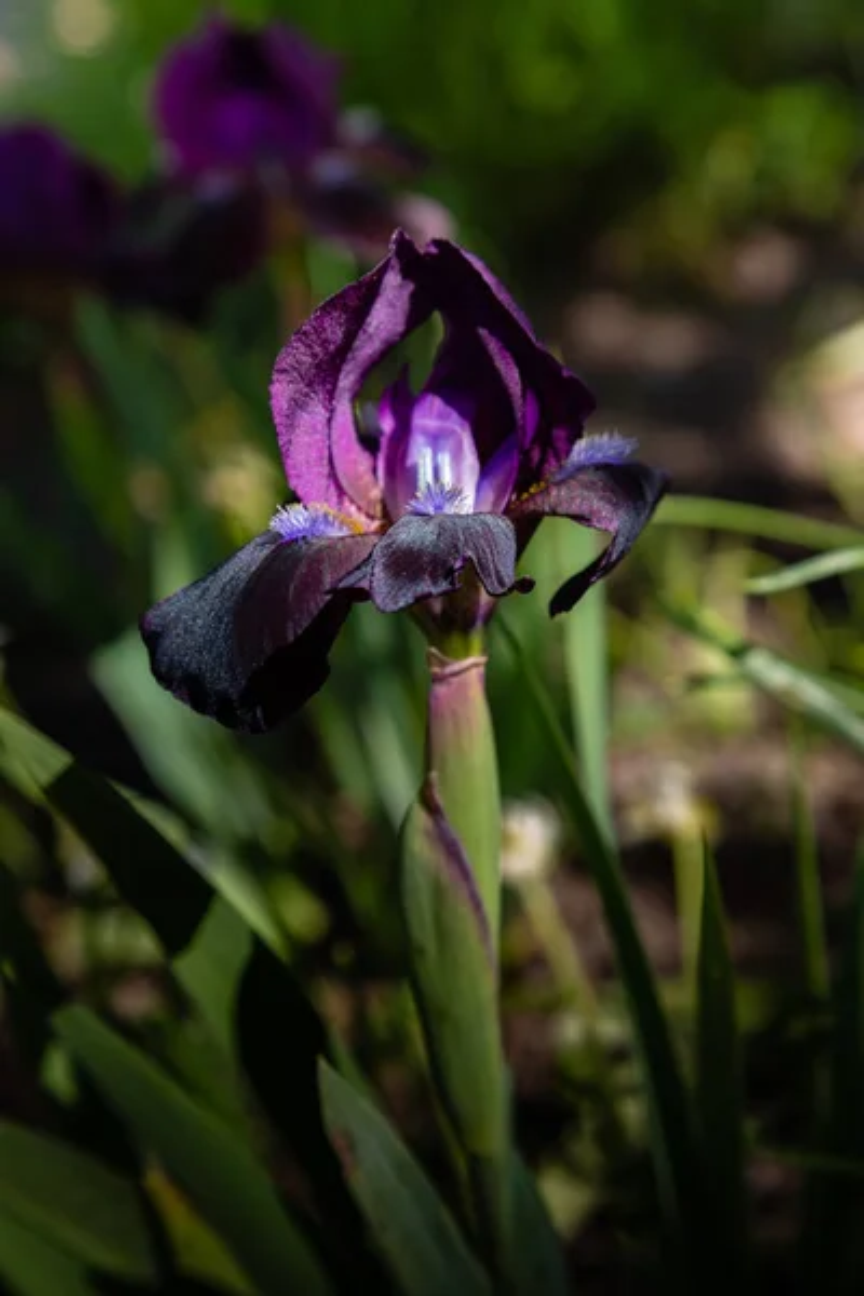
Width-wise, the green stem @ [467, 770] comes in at 9mm.
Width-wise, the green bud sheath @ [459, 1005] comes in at 11mm.
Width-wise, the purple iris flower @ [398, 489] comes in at 72mm.
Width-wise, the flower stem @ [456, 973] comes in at 11mm.
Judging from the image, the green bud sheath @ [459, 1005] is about 70mm long.
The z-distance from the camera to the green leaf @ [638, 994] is 342mm.
